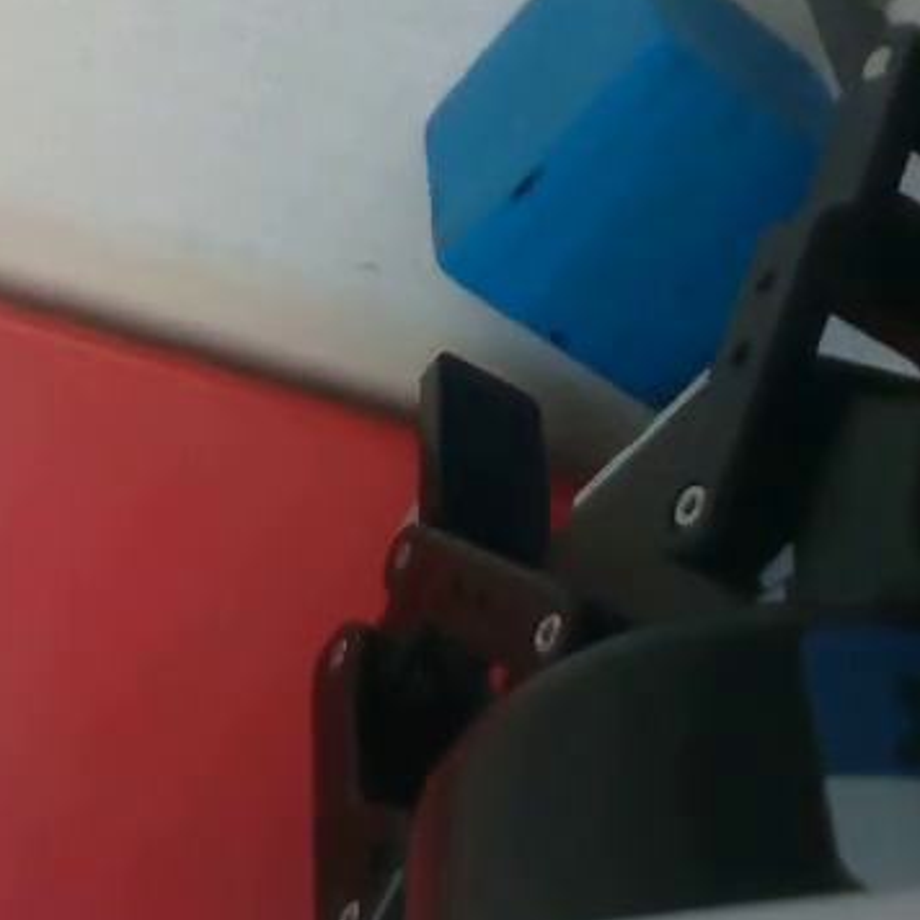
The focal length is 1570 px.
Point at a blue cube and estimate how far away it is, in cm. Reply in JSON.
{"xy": [618, 148], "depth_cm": 22.1}
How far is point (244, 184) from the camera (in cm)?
27.8
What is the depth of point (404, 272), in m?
0.291
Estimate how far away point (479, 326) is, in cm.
29.9
